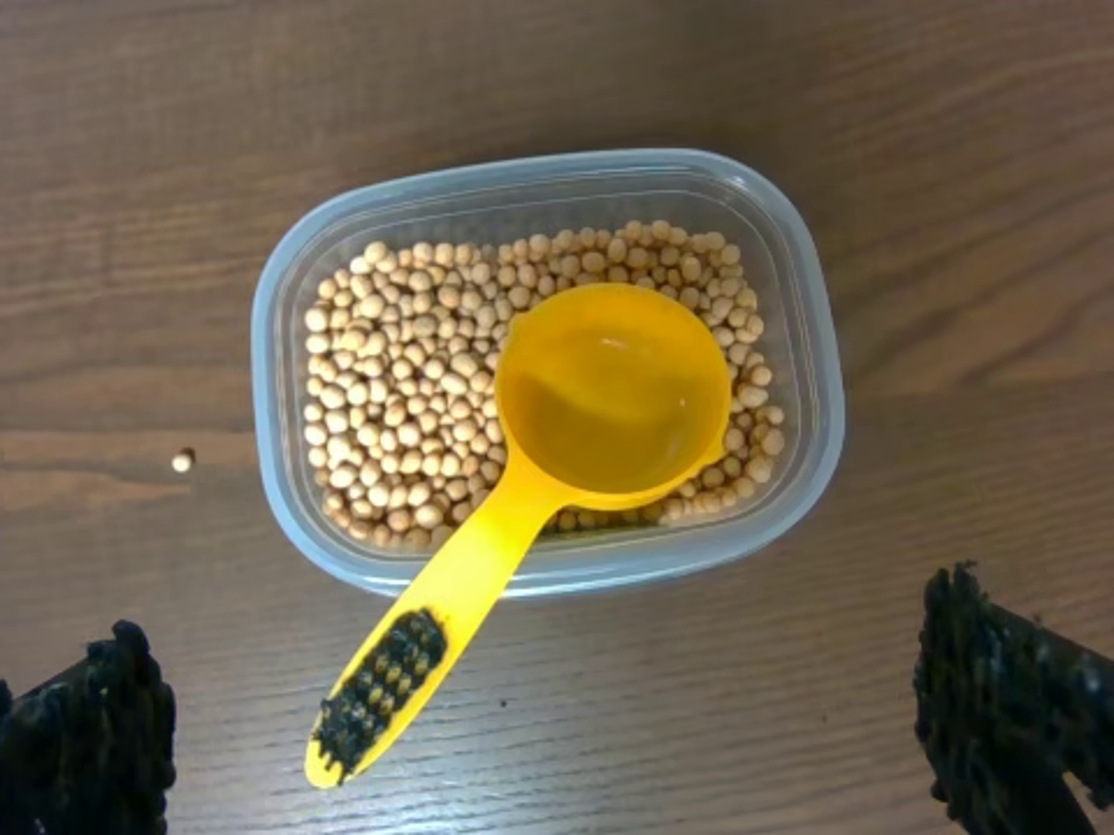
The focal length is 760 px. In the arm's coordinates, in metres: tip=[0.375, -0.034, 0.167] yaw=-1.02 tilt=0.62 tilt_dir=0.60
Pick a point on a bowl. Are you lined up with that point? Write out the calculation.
Bowl: at (502, 200)
Going straight down, the gripper lands at: (536, 608)
Error right in the image ≈ -0.009 m
Error up in the image ≈ 0.121 m
Image right, in the arm's axes = (cos(yaw), sin(yaw)) = (cos(-1.02), sin(-1.02)) = (0.523, -0.852)
Image up, in the arm's axes = (-sin(yaw), cos(yaw)) = (0.852, 0.523)
Move = error right × image right + error up × image up = -0.009 × (0.523, -0.852) + 0.121 × (0.852, 0.523) = (0.098, 0.071) m
Target = tip + move = (0.375, -0.034) + (0.098, 0.071) = (0.473, 0.037) m
Distance to move = √(0.098² + 0.071²) = 0.121 m
Lined up (within 0.02 m)? 0.121 ≥ 0.02, so no
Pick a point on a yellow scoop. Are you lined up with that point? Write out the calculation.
Yellow scoop: at (613, 383)
Going straight down, the gripper lands at: (536, 608)
Error right in the image ≈ 0.023 m
Error up in the image ≈ 0.068 m
Image right, in the arm's axes = (cos(yaw), sin(yaw)) = (cos(-1.02), sin(-1.02)) = (0.523, -0.852)
Image up, in the arm's axes = (-sin(yaw), cos(yaw)) = (0.852, 0.523)
Move = error right × image right + error up × image up = 0.023 × (0.523, -0.852) + 0.068 × (0.852, 0.523) = (0.070, 0.016) m
Target = tip + move = (0.375, -0.034) + (0.070, 0.016) = (0.445, -0.018) m
Distance to move = √(0.070² + 0.016²) = 0.072 m
Lined up (within 0.02 m)? 0.072 ≥ 0.02, so no
